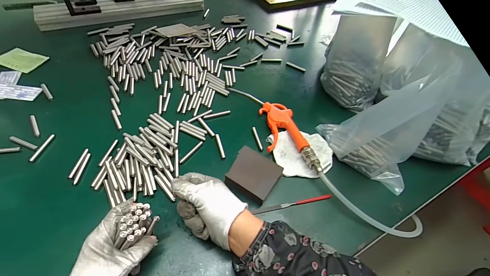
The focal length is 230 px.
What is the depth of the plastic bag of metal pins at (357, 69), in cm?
48.7
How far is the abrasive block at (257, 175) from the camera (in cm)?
38.6
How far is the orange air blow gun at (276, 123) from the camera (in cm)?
46.7
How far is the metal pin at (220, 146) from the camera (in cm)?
43.1
